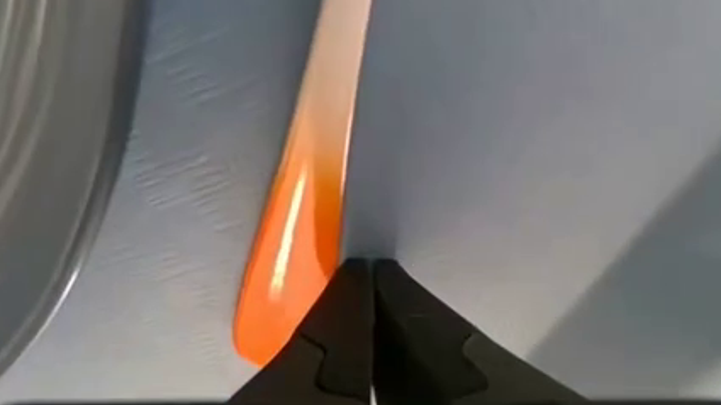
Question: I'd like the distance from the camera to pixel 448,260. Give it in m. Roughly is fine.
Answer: 0.12

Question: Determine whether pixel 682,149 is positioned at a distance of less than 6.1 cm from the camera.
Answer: no

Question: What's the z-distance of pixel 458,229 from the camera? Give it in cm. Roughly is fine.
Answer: 11

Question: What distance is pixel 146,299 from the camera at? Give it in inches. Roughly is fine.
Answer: 5

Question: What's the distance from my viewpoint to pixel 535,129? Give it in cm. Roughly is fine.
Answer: 10

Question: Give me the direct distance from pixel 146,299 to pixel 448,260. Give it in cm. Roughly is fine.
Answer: 7

